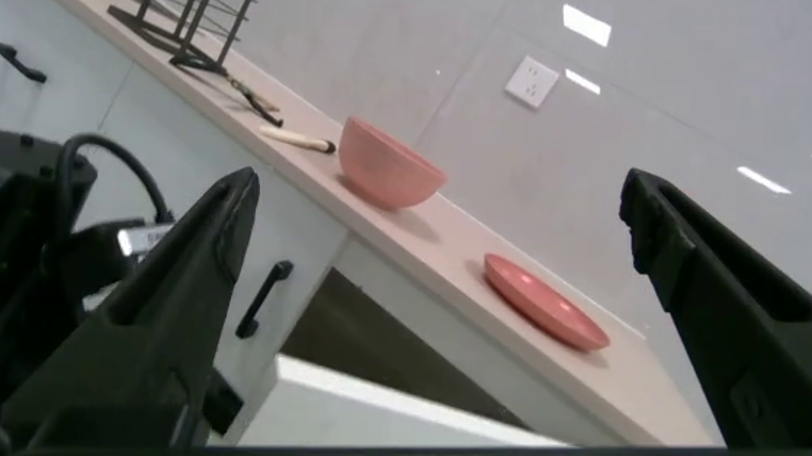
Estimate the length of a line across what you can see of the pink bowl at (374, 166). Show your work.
Actual span ≈ 11.9 cm
Edge pixels: (340, 145), (425, 198)
Span in the image = √((425 − 340)² + (198 − 145)²) = 100 px
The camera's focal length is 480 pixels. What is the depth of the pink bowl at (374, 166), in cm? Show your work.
Depth = focal length × actual span / span in the image = 480 × 11.9 / 100 = 57.1 cm
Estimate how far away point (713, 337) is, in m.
0.085
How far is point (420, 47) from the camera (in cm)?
110.8
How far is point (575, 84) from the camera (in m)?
0.986
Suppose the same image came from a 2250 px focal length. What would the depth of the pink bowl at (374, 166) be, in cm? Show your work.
Depth = focal length × actual span / span in the image = 2250 × 11.9 / 100 = 267.8 cm
